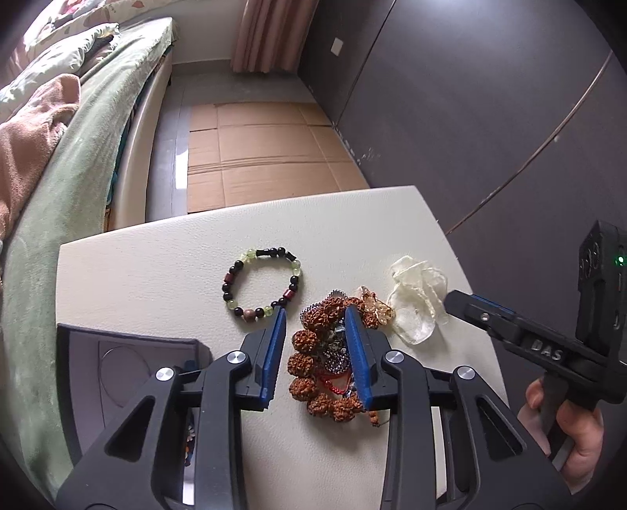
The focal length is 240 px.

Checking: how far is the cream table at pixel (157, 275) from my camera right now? 170 millimeters.
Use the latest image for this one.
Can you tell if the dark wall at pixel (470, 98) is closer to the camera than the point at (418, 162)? Yep.
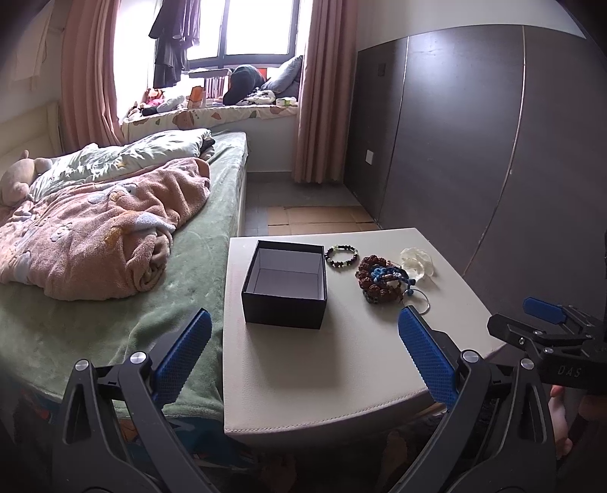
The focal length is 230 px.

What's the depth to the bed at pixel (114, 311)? 271 millimeters.
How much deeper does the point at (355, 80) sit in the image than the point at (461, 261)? 727 millimeters.
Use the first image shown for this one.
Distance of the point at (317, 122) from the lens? 1085 millimeters.
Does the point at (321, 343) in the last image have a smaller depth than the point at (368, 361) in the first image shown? Nope.
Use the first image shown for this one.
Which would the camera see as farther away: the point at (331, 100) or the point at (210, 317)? The point at (331, 100).
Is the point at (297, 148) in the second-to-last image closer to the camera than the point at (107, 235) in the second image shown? Nope.
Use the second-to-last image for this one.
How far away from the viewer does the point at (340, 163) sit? 974 millimeters.
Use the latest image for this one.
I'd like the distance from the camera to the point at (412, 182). 1050 millimeters.
